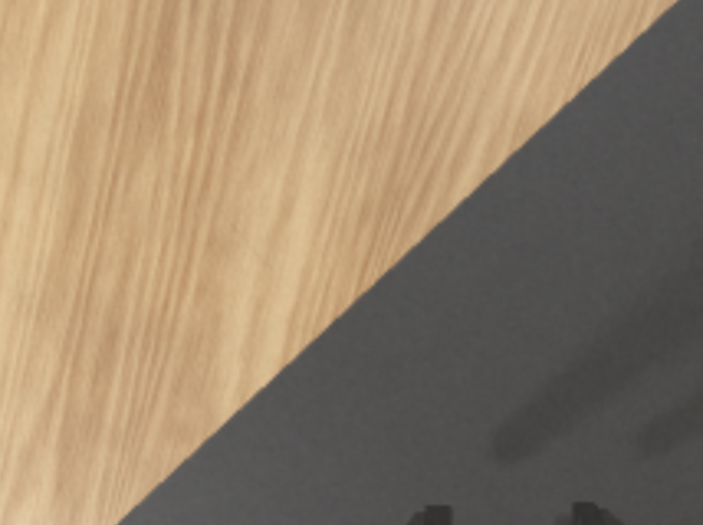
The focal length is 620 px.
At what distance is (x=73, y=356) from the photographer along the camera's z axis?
0.547 feet

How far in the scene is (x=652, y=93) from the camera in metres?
0.14

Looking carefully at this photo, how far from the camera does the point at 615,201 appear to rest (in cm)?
14.5

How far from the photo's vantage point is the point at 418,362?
153 mm

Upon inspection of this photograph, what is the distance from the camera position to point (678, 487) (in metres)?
0.14

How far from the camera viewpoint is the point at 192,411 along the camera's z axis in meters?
0.16

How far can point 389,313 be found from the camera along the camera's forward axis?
0.505 ft

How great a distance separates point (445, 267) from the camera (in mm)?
151
